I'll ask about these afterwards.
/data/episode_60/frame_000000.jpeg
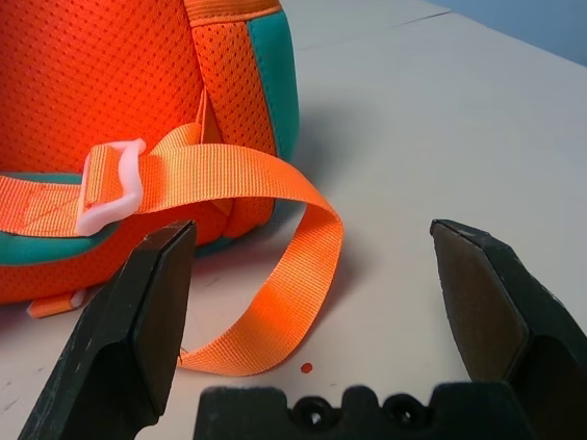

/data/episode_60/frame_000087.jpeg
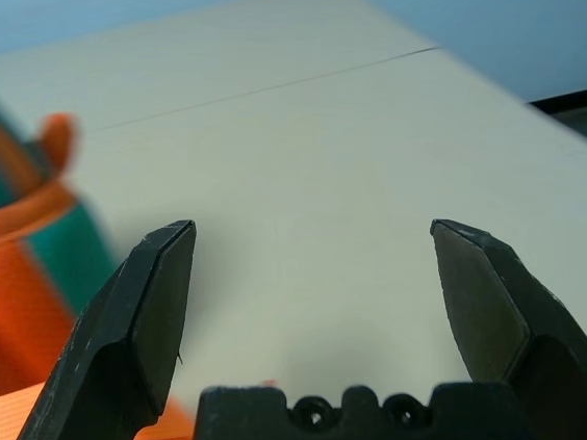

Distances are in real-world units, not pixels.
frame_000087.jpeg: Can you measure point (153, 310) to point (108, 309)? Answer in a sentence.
The real-world distance between point (153, 310) and point (108, 309) is approximately 1.0cm.
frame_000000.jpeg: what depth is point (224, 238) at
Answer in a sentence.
Point (224, 238) sits 21.3cm from the camera.
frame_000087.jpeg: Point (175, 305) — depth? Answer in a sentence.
Point (175, 305) appears at a camera distance of 10.4cm.
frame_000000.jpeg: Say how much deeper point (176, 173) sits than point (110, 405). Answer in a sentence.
Relative to point (110, 405), point (176, 173) is further back by 8.2cm.
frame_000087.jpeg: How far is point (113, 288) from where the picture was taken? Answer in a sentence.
The scene depth at point (113, 288) is 8.7cm.
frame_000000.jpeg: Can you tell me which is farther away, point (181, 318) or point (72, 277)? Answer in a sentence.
Seen from the camera, of point (181, 318) and point (72, 277) the further one is point (72, 277).
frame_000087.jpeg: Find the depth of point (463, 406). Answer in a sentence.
The z-distance from the camera to point (463, 406) is 6.2cm.
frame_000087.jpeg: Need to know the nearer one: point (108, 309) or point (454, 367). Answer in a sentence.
Between point (454, 367) and point (108, 309), the nearer to the camera turns out to be point (108, 309).
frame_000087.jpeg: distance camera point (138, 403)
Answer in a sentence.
From where the picture was taken, point (138, 403) is about 8.4cm away.
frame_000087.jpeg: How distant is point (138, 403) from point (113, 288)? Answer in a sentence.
Point (113, 288) and point (138, 403) sit about 2.4cm from each other.
